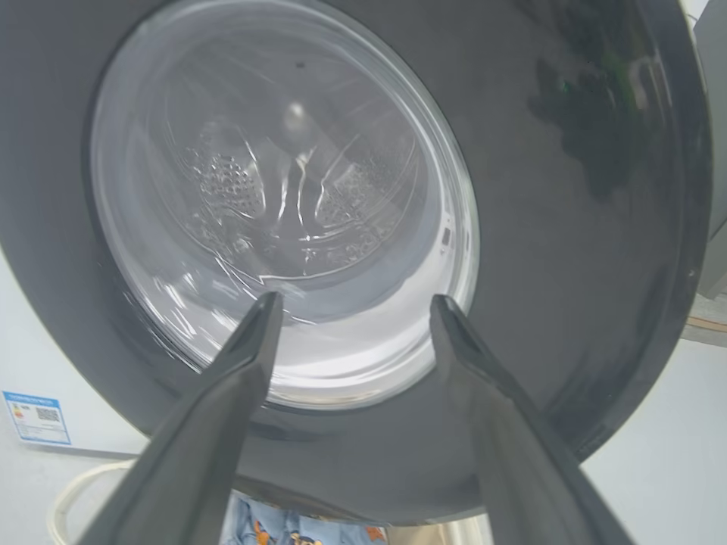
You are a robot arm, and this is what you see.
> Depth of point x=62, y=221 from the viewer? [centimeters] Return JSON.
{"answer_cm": 31.5}
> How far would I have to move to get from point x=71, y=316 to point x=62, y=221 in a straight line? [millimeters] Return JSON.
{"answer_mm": 90}
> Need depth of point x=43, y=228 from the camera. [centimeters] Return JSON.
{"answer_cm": 31.4}
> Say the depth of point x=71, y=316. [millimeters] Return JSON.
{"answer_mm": 340}
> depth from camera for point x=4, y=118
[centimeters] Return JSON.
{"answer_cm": 26.6}
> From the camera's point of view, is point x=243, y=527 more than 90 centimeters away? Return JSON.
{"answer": false}
